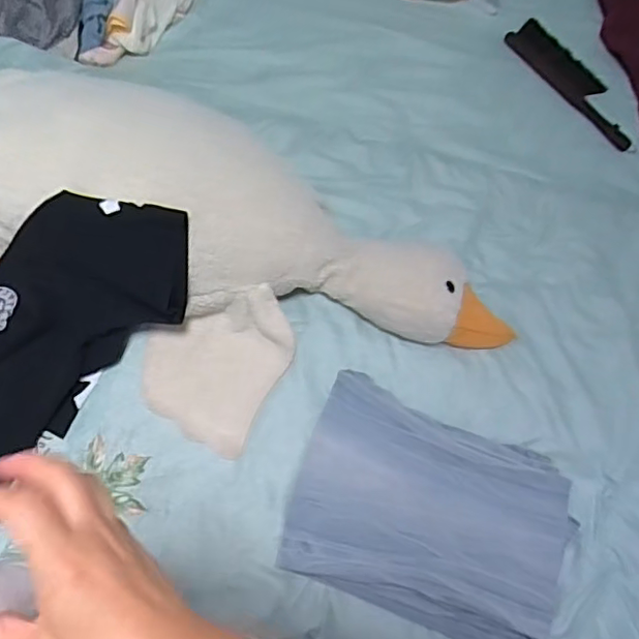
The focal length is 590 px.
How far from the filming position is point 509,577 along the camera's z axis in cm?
75.4

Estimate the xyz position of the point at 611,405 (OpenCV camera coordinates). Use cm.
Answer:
(43.2, 12.8, 87.6)

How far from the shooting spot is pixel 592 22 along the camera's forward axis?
1.308 metres

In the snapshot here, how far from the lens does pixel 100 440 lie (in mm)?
819

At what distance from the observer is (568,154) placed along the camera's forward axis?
1114mm

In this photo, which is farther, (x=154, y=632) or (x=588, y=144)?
(x=588, y=144)

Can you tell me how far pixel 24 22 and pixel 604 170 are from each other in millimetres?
1110

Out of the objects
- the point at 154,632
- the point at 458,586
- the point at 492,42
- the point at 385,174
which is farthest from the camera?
the point at 492,42

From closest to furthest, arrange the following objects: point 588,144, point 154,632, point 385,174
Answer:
point 154,632 < point 385,174 < point 588,144

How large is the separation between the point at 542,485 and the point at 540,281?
0.342m

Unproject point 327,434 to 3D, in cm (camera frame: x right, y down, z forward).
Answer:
(1.1, 15.9, 81.4)

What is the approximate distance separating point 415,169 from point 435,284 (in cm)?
28.0

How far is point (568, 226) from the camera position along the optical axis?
1.010 meters

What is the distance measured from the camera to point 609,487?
34.01 inches

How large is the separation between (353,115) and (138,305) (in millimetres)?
600

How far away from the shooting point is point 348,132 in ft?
3.581

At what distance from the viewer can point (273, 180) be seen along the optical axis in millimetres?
819

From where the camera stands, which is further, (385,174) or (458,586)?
(385,174)

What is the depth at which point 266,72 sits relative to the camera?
120.4 cm

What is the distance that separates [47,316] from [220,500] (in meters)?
0.338

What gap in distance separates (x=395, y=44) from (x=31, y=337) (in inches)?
37.58

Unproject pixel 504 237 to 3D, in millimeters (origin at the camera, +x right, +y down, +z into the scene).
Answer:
(324, -144, 1040)

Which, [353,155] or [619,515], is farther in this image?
[353,155]
